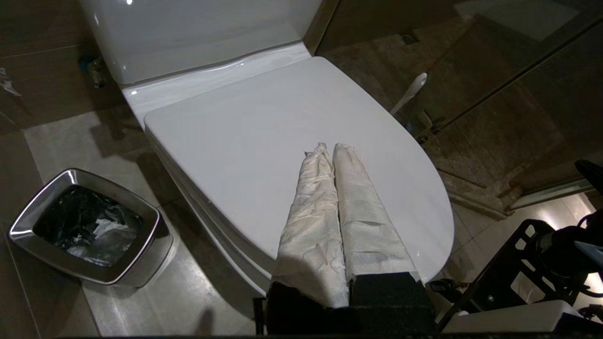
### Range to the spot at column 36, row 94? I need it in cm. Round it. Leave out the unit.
76

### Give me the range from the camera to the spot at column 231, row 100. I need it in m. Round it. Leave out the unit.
0.58

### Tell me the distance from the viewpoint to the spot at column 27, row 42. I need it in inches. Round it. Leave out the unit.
25

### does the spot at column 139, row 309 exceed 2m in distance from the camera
no

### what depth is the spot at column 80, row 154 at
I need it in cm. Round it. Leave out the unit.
89

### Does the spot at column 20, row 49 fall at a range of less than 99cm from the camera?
yes

